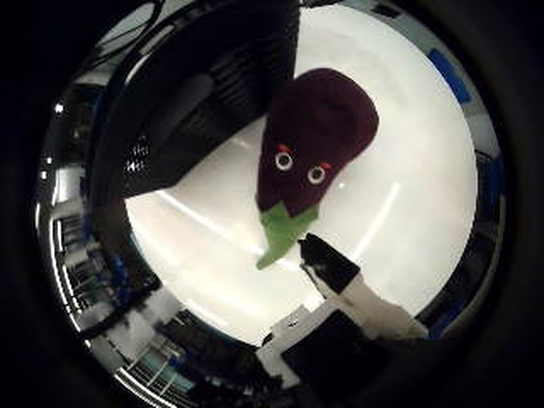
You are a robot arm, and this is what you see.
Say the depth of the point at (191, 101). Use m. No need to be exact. 0.07 metres
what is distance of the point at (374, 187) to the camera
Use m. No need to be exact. 0.13 metres
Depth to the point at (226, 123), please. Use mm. 119 millimetres
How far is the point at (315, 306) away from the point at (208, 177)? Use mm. 266 millimetres
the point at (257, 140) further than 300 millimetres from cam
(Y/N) N
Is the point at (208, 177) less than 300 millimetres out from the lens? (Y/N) Y
